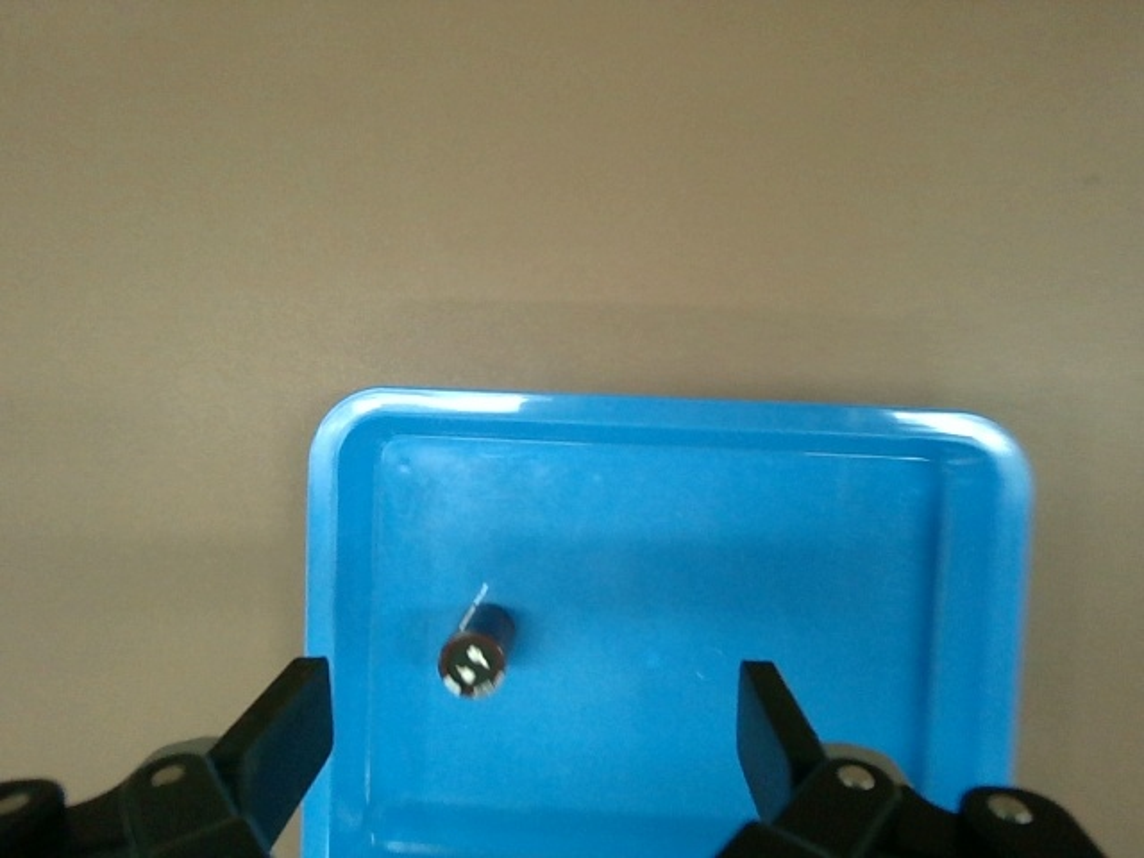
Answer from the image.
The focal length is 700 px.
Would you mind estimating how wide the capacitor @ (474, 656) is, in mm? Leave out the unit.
28
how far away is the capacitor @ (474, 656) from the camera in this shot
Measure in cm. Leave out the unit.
30.5
